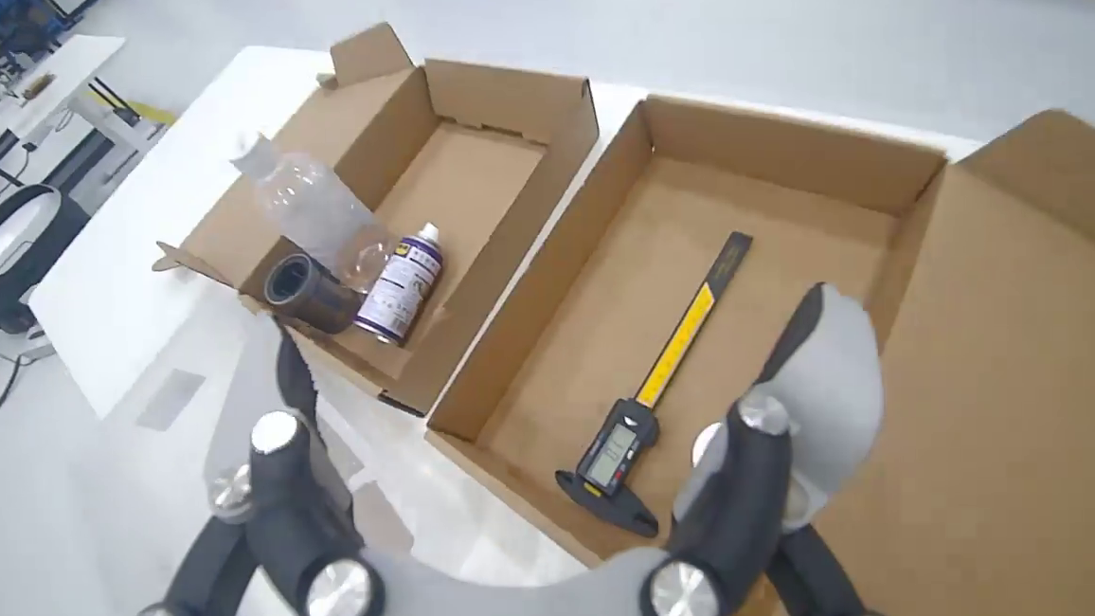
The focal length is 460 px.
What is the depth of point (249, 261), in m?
0.446
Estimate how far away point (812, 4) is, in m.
1.566
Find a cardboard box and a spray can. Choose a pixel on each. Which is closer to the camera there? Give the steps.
Cardboard box: pixel (978, 524), depth ≈ 20.1 cm
Spray can: pixel (402, 288), depth ≈ 39.4 cm
Depths: 20.1 < 39.4
Answer: cardboard box
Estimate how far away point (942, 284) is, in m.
0.240
